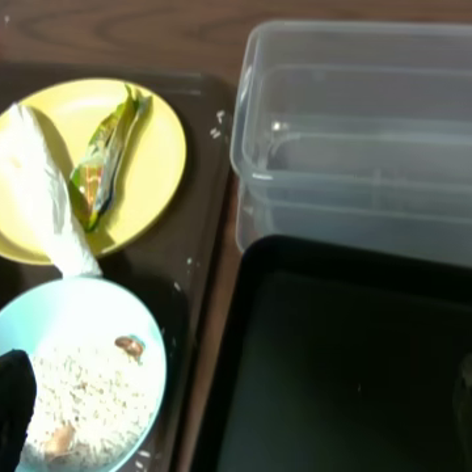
The gripper should point straight at the yellow plate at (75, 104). How far must it move in each in-plane direction (centimeters)? Round it. left 15cm / up 2cm
The black tray at (357, 325): left or right of the hand? right
